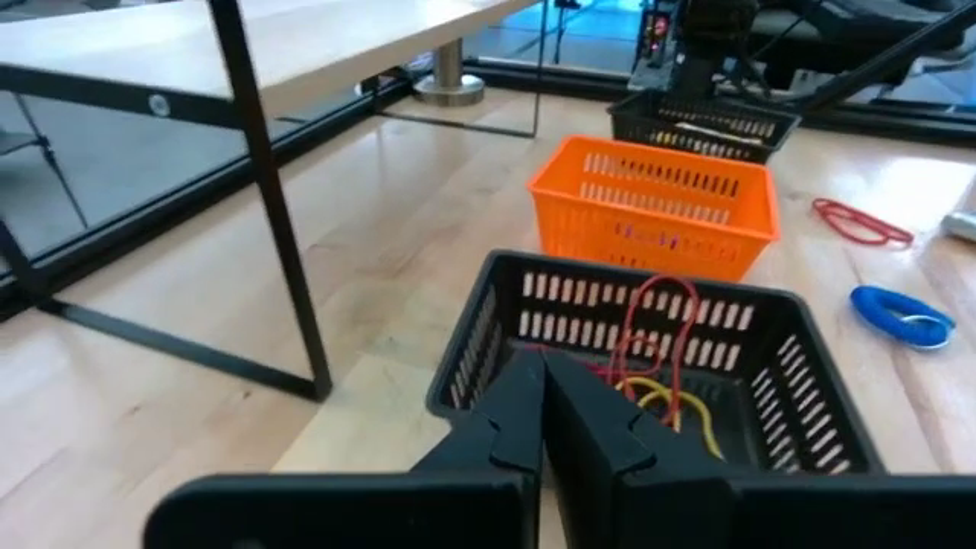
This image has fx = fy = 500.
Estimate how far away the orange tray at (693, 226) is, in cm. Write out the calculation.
Real size ≈ 15.0 cm
Edges: (530, 189), (779, 228)
Size in pixels = √((779 - 530)² + (228 - 189)²) = 252 px
Distance = focal length × real size / size in pixels = 500 × 15.0 / 252 = 29.8 cm
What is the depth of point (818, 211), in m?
0.433
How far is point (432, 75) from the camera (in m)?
0.672
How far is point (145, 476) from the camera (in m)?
0.215
